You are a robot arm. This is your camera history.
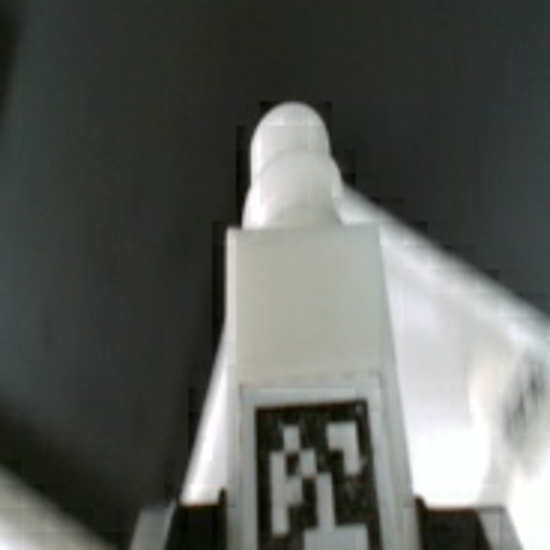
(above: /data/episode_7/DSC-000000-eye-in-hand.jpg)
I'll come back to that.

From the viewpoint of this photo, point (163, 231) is 0.269 m away.
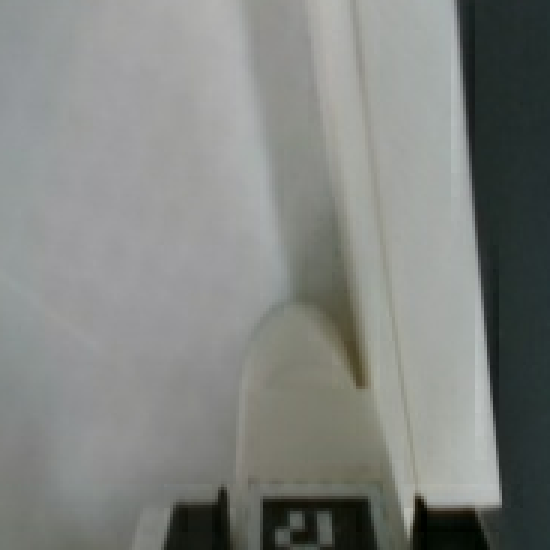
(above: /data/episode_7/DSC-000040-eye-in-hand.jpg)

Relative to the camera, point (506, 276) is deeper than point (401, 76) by 0.040 m.
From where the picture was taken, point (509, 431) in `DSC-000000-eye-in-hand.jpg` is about 0.246 m away.
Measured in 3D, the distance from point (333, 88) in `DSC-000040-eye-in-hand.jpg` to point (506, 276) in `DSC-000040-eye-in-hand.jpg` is 0.075 m.
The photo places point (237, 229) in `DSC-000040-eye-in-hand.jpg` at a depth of 0.130 m.
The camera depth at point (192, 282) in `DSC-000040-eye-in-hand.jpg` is 0.132 m.
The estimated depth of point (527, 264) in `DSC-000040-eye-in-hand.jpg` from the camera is 0.141 m.
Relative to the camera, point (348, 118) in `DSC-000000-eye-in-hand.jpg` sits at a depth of 0.259 m.
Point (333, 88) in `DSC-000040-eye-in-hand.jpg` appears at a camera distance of 0.099 m.
